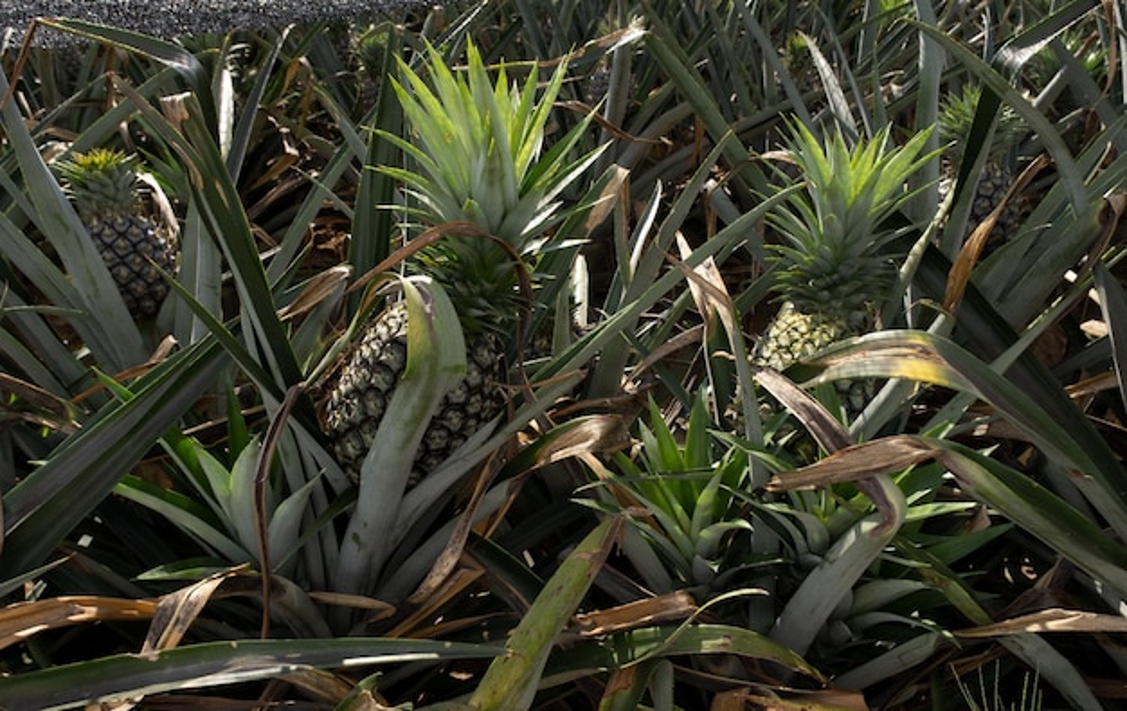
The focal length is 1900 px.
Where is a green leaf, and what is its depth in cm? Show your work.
Position in the image: (402, 432)
Edge pixels: (351, 591), (445, 296)
Span in the image = sqrt((445 - 351)^2 + (591 - 296)^2) = 310 px
Actual span ≈ 25.3 cm
Depth = focal length * actual span / span in the image = 1900 * 25.3 / 310 = 155.1 cm
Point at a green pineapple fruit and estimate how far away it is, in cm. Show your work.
Position in the image: (472, 269)
Edge pixels: (411, 481), (504, 74)
Span in the image = sqrt((504 - 411)^2 + (481 - 74)^2) = 417 px
Actual span ≈ 34.8 cm
Depth = focal length * actual span / span in the image = 1900 * 34.8 / 417 = 158.6 cm
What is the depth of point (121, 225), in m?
2.087
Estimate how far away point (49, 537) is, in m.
1.604
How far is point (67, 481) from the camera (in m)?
1.610
